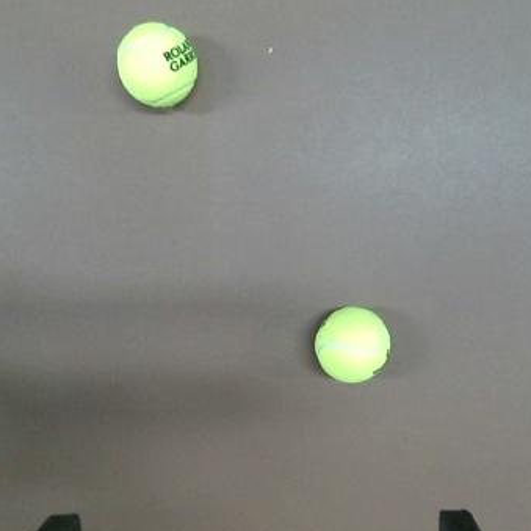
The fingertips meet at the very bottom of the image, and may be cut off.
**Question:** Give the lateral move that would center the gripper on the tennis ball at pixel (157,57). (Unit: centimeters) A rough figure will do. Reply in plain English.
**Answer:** From here, 10 cm left.

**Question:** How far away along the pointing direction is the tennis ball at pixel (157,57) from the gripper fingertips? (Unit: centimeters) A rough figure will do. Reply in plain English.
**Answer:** 36 cm along the approach axis.

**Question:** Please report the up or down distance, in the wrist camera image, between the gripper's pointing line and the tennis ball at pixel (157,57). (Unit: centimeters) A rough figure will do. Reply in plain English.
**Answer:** Jog 22 cm up.

